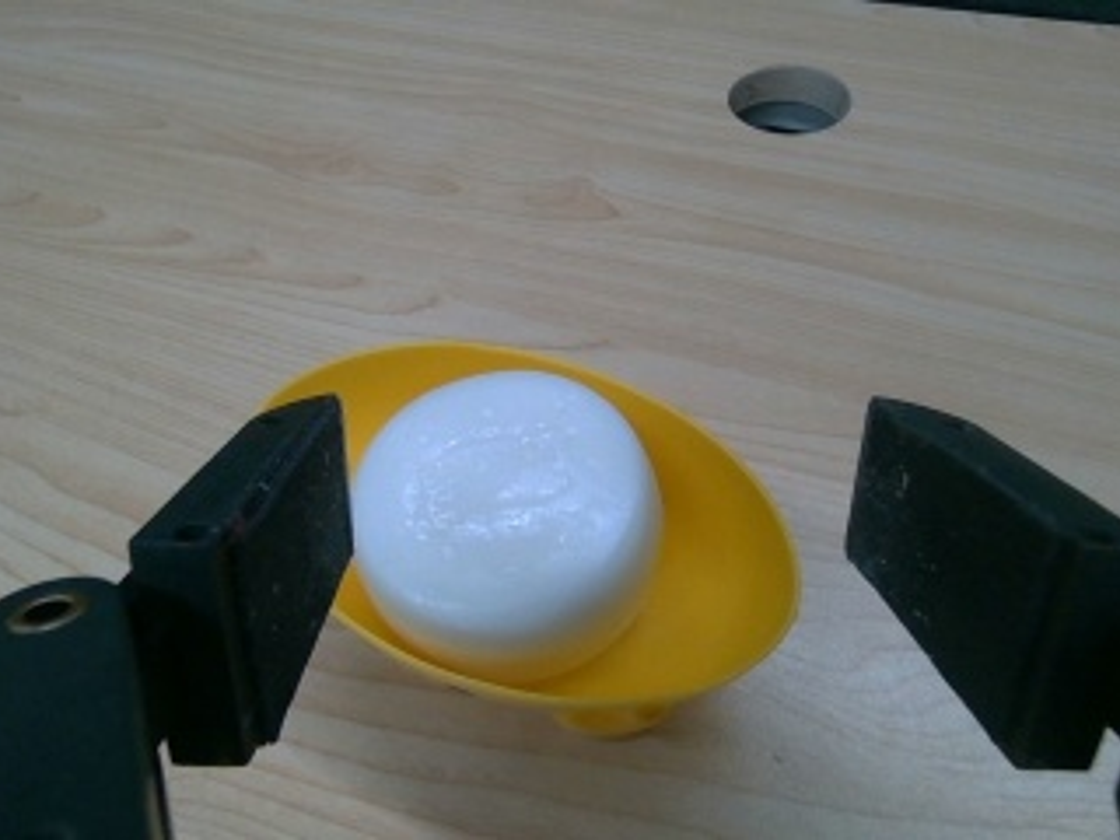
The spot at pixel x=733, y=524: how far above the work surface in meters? ~0.049 m
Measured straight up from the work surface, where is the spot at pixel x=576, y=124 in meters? ~0.000 m
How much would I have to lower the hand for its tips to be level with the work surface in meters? ~0.101 m
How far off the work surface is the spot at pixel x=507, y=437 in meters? ~0.063 m
